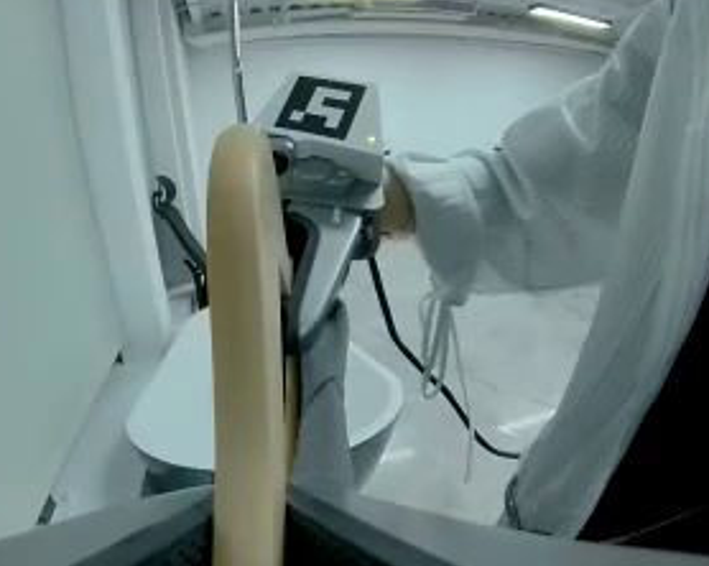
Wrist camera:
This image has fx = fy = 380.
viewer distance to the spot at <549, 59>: 536.2 centimeters
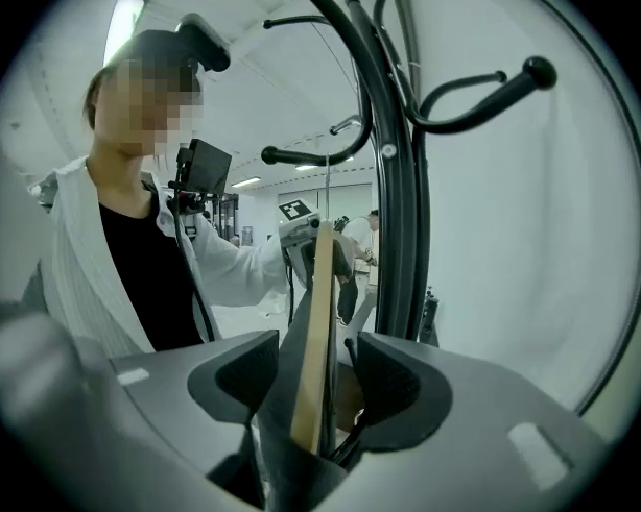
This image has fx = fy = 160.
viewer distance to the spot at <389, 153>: 10.2 centimeters
